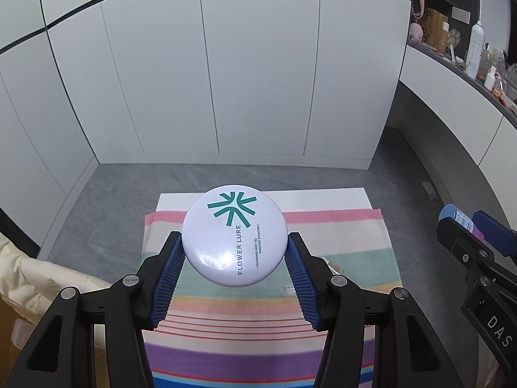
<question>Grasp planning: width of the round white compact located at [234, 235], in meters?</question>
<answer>about 0.056 m</answer>
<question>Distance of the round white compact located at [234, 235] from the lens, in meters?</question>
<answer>about 0.113 m</answer>
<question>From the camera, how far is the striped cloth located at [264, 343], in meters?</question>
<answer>about 0.311 m</answer>
